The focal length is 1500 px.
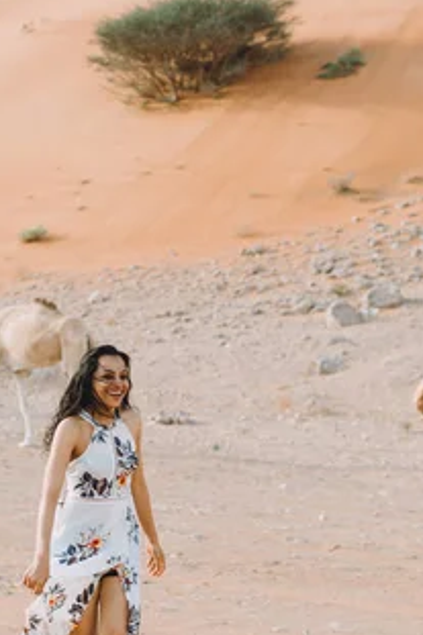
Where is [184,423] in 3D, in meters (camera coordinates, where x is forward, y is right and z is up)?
(16.47, -0.29, -1.17)

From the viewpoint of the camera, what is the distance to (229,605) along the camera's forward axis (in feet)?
26.3

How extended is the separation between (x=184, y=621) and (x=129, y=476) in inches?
96.7

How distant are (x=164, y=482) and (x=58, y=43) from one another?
29.9 meters

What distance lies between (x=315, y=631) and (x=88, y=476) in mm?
2601

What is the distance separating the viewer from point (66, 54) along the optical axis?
130ft

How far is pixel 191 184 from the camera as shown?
30582 millimetres

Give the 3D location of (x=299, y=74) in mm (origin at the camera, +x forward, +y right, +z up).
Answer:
(35020, 2061, 5705)

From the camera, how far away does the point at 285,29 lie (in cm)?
3663

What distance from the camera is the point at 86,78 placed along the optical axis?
3760 cm

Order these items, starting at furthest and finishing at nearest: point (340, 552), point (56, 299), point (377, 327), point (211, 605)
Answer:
point (56, 299) → point (377, 327) → point (340, 552) → point (211, 605)

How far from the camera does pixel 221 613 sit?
7835 mm

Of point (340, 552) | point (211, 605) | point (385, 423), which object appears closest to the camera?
point (211, 605)

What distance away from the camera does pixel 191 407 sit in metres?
17.9

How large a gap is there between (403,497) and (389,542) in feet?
6.38

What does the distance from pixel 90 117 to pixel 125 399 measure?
30232mm

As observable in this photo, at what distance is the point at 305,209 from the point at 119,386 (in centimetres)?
2334

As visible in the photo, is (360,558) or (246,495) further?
(246,495)

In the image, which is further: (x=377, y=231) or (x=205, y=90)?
(x=205, y=90)

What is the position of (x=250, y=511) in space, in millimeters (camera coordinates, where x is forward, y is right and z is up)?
(10993, 285, -1421)

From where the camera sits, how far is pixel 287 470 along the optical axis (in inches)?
514

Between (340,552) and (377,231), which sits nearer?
(340,552)

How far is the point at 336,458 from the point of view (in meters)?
14.1
